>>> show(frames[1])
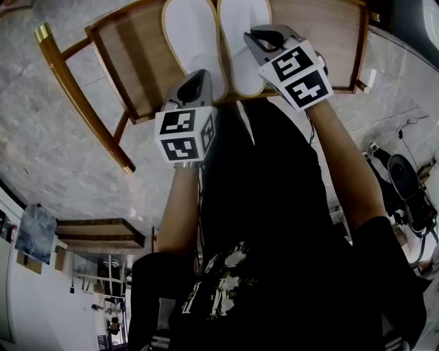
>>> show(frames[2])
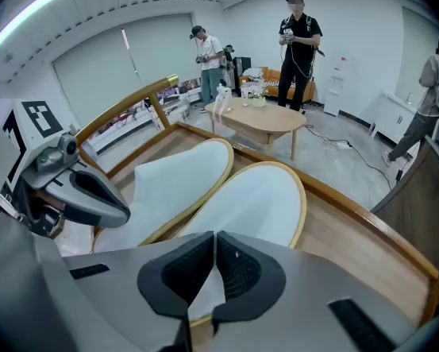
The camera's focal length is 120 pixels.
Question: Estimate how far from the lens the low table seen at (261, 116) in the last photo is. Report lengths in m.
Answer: 0.81 metres

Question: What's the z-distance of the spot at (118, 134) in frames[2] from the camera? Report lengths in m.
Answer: 2.42 metres

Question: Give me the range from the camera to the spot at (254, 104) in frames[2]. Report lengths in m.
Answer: 0.95 metres

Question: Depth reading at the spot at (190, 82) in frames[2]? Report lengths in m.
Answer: 2.75 metres

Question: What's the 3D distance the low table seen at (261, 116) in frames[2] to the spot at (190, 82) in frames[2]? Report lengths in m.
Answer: 3.10 metres

